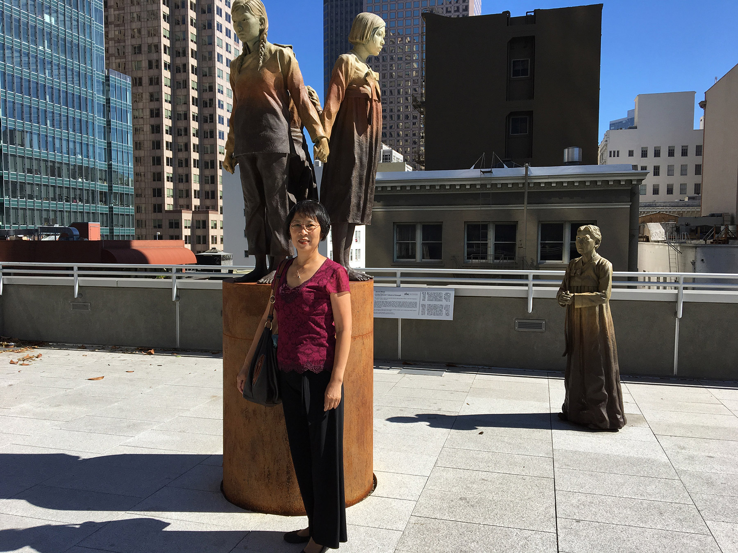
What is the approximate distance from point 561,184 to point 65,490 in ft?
56.3

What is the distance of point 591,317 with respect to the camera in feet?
21.9

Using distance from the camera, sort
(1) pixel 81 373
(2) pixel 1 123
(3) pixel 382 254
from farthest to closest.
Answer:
(2) pixel 1 123, (3) pixel 382 254, (1) pixel 81 373

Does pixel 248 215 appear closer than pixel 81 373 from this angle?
Yes

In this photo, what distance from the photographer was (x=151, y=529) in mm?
4176

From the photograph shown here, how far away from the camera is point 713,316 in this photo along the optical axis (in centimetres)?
944

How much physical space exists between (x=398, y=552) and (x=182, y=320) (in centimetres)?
922

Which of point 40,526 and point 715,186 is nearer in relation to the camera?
point 40,526

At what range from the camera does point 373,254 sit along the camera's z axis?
19.9 metres

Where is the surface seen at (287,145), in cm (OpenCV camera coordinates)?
(-72, -115, 481)

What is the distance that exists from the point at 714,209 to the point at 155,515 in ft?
215

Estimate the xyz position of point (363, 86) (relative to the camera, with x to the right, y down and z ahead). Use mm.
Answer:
(-54, -1776, 5113)

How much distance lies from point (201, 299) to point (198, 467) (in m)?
6.75

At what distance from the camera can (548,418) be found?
7188 mm

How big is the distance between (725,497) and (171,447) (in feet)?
17.8

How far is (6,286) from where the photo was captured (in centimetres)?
1295

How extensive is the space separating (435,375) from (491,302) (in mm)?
1829

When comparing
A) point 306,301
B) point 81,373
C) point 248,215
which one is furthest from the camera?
point 81,373

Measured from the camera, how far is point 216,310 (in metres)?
11.7

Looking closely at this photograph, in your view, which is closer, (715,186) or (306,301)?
(306,301)

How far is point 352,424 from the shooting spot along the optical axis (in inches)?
183

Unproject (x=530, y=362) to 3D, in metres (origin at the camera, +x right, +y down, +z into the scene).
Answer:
(3.03, 1.61, 10.26)

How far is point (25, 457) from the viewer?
569cm
